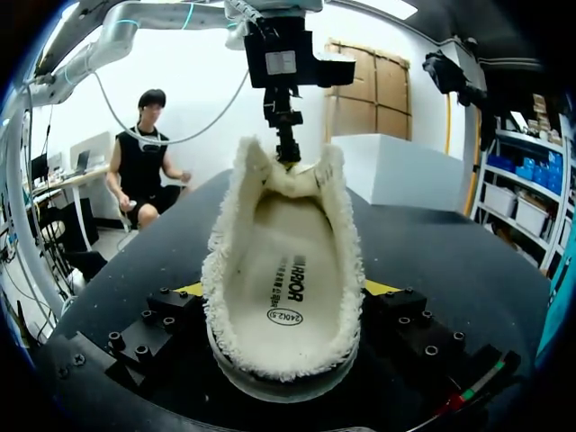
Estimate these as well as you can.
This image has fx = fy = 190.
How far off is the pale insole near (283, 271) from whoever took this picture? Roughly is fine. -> 118 mm.
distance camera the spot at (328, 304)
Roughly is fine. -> 89 mm.
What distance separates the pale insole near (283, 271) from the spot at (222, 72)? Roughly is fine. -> 1699 mm.
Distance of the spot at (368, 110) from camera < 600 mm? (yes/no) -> No.
